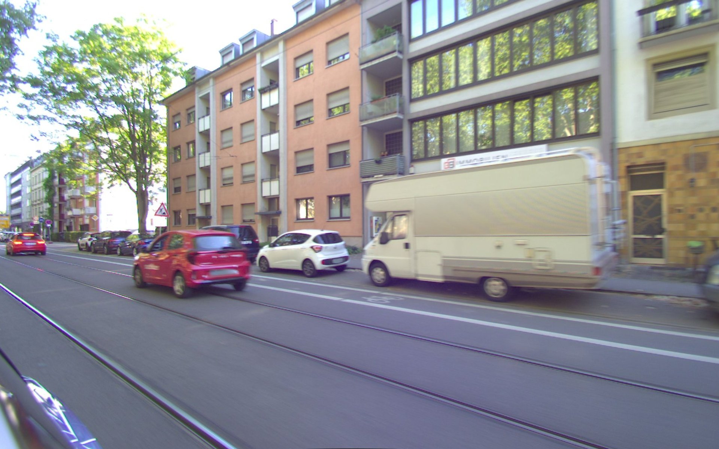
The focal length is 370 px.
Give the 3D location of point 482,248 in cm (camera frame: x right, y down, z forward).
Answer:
(274, 52, 795)

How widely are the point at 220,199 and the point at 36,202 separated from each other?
74.0 m

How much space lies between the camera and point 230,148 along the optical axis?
28521 mm

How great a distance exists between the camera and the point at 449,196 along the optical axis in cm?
840

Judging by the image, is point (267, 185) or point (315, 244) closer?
point (315, 244)

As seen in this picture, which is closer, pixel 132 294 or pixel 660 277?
pixel 132 294

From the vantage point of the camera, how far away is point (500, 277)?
773 centimetres

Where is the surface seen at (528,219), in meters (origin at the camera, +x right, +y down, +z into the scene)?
(3.41, -0.08, 7.31)

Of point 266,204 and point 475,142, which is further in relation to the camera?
point 266,204

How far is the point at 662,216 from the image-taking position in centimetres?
1219

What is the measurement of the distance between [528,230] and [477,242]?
1.07m

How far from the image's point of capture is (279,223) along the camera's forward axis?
81.0ft

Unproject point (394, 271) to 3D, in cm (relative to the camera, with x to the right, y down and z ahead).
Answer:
(104, 121, 965)

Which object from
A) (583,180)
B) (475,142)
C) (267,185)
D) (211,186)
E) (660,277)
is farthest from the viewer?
(211,186)

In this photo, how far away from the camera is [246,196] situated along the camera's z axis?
1051 inches

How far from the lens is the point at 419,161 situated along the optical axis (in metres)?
17.4

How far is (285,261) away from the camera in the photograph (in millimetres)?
12724

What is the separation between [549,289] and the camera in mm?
7119

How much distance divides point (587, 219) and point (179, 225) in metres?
33.3

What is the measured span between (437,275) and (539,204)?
8.90 ft

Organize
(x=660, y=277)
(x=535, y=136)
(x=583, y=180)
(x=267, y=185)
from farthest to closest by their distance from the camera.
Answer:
(x=267, y=185), (x=535, y=136), (x=660, y=277), (x=583, y=180)

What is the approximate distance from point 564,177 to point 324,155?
1602 cm

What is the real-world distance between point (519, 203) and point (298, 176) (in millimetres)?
17220
